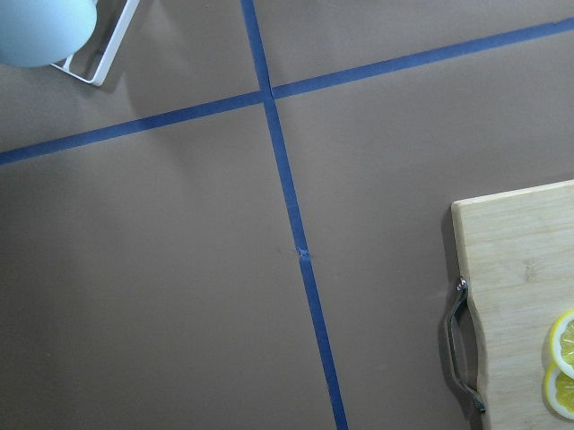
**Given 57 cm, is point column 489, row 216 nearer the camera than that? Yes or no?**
yes

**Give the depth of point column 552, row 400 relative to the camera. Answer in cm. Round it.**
34

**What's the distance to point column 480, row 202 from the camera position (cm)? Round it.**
33

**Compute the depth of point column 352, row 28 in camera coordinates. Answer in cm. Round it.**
33

